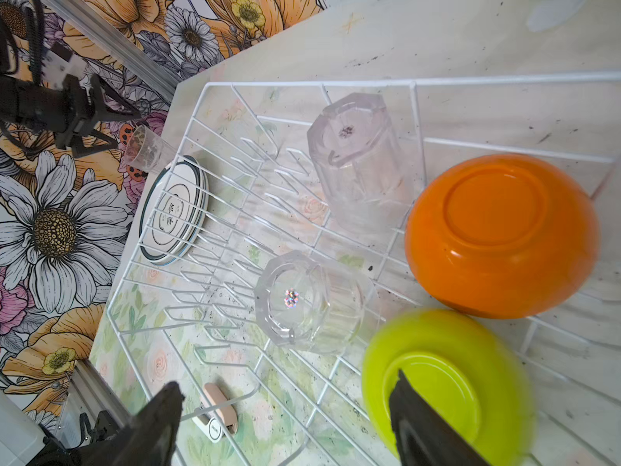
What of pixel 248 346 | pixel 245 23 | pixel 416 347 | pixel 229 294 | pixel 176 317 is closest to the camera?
pixel 416 347

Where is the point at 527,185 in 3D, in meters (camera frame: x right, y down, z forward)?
(0.128, -0.026, 0.171)

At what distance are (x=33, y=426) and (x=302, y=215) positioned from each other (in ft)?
1.423

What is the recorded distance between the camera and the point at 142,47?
2.101 feet

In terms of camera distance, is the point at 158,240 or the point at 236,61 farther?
the point at 236,61

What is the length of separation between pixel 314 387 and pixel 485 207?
225 mm

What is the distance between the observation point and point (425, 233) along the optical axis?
0.206m

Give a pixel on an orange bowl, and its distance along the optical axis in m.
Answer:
[500, 234], 0.169 m

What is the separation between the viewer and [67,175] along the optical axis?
21.91 inches

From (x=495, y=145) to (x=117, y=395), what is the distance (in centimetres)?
68.6

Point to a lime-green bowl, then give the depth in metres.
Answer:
(452, 387), 0.154 metres

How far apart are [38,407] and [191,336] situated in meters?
0.511

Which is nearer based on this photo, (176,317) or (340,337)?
(340,337)

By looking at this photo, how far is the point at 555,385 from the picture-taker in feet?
0.644

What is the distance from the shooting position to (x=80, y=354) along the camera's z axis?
1.940ft

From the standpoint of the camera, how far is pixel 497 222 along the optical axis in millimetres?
172

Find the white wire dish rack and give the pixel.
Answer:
(323,87)

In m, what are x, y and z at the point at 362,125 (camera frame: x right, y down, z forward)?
(0.038, -0.075, 0.206)

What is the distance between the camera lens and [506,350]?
0.179 m

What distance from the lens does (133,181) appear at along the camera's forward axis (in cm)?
67.7
